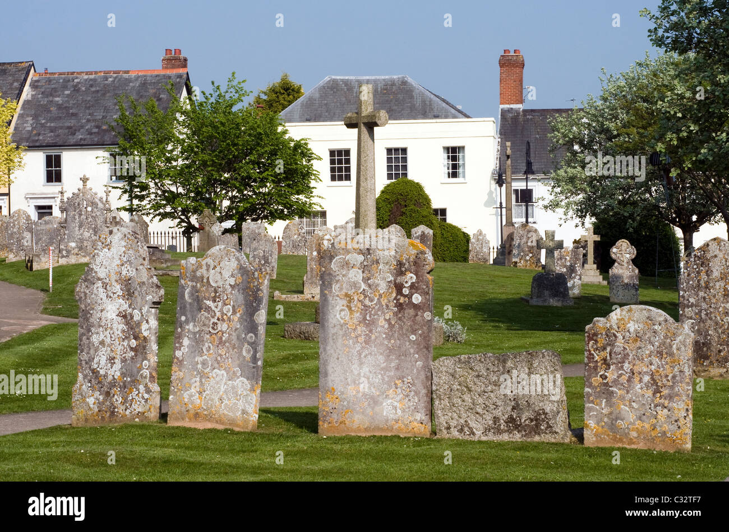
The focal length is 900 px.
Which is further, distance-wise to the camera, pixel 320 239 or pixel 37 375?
pixel 320 239

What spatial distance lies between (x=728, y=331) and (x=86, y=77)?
146 ft

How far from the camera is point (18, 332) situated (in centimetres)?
1805

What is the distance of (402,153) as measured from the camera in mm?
48250

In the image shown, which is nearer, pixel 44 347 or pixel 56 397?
pixel 56 397

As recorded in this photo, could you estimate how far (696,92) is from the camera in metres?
19.5

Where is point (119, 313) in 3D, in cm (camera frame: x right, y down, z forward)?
(-266, 52, 978)

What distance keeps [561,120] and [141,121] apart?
19226 mm

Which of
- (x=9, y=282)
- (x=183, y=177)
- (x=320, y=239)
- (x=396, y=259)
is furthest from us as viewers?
(x=183, y=177)

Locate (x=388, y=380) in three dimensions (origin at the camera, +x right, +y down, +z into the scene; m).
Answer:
(0.24, 1.17, 9.15)

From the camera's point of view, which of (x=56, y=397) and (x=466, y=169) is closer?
(x=56, y=397)

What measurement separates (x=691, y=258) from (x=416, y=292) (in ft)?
22.8

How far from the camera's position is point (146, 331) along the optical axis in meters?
9.84

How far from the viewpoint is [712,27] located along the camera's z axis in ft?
63.0

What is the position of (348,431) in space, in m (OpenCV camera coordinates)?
(-0.16, 1.70, 9.27)

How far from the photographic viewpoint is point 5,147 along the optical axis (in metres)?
44.2

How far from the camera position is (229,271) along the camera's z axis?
956 centimetres

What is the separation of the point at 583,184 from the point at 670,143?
18.5m

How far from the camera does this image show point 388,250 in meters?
9.22

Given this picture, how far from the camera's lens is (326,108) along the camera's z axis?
49.7 m

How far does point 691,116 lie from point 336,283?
12.9m

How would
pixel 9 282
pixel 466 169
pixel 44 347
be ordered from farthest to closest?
pixel 466 169, pixel 9 282, pixel 44 347

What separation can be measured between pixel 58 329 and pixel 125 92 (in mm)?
33745
